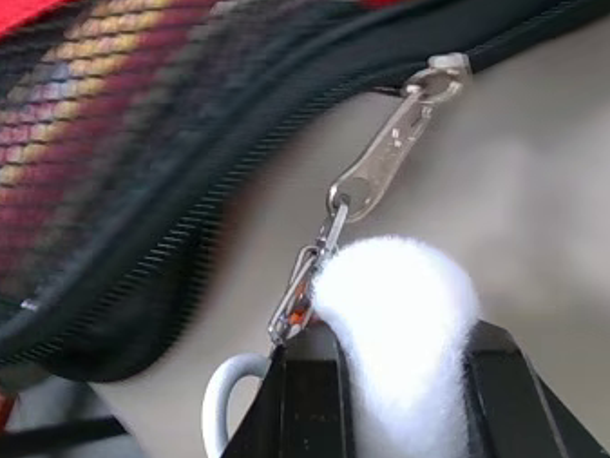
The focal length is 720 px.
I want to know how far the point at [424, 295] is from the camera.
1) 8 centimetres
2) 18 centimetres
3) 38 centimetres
1
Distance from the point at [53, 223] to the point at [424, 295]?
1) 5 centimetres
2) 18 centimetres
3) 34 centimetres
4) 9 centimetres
4
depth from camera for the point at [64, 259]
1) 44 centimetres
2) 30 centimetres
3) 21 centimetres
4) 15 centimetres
4
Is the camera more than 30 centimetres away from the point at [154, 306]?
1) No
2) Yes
1
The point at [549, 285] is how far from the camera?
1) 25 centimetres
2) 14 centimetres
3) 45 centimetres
2
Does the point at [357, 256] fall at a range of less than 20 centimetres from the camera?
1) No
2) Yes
2
